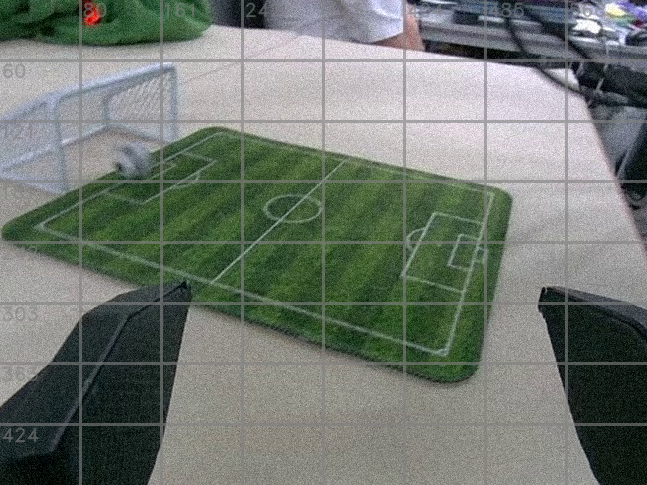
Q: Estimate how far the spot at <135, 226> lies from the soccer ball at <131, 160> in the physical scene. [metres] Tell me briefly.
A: I get 0.066 m.
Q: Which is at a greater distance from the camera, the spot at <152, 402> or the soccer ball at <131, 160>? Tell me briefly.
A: the soccer ball at <131, 160>
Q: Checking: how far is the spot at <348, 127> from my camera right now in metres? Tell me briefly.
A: 0.446 m or so.
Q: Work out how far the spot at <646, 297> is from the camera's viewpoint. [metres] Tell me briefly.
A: The depth is 0.242 m.
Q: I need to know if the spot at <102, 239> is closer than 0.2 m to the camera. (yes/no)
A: No.
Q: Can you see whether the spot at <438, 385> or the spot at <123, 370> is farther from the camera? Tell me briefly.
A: The farther one is the spot at <438, 385>.
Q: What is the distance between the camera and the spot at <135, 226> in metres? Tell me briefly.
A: It's about 0.268 m away.
